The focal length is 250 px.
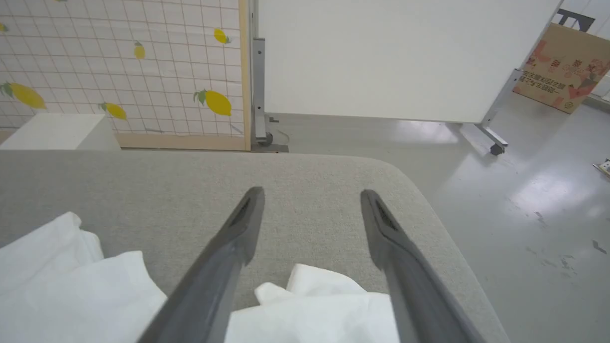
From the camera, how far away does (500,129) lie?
1446mm

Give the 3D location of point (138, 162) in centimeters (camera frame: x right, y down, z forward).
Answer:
(-25.0, -1.4, 36.1)

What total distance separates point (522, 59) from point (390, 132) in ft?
2.095

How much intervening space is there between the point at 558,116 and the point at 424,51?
4.972 ft

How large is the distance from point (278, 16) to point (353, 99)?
452 millimetres

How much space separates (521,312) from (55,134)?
1.444 m

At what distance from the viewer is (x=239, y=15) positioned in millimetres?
675

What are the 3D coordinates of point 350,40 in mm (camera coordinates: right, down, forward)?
(173, -494, 921)

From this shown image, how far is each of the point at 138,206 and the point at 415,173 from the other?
102.3cm

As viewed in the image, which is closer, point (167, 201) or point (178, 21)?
point (167, 201)

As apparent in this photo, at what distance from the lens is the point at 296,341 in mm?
194

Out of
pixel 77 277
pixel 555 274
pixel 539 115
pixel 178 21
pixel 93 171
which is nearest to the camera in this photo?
pixel 77 277

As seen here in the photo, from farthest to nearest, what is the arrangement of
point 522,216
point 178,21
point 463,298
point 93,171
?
point 522,216 > point 178,21 > point 93,171 > point 463,298

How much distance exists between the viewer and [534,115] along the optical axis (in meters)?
1.649

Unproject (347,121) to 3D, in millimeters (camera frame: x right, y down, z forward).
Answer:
(232, -267, 1324)

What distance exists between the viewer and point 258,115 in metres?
1.030

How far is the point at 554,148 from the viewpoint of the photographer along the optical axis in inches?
53.24

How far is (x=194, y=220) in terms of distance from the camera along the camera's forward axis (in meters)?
0.292

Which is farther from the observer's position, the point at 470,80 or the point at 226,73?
the point at 470,80

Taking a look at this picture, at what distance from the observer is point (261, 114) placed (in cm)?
104.0

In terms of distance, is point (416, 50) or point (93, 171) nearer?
point (93, 171)

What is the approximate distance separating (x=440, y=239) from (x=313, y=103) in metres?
0.847

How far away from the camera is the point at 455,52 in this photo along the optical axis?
1.005 metres
